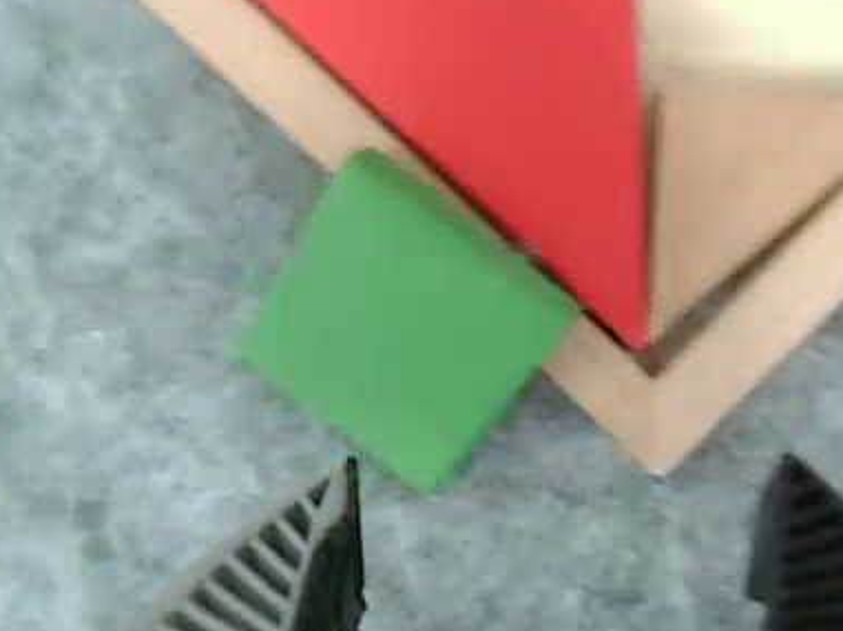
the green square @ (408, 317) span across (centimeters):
3.4
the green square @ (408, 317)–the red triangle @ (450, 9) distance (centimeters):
3.9
